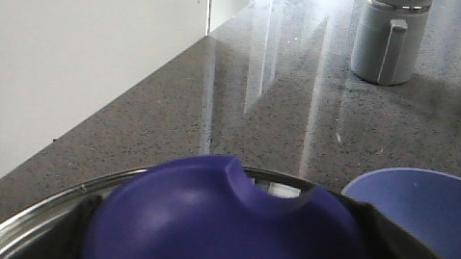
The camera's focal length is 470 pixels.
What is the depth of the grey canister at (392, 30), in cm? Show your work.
True span ≈ 8.0 cm
Edge pixels: (360, 22), (421, 38)
Span in the image = √((421 - 360)² + (38 - 22)²) = 63 px
Depth = focal length × true span / span in the image = 470 × 8.0 / 63 = 59.7 cm
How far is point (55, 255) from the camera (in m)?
0.078
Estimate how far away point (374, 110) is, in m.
0.588
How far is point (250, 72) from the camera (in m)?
0.651
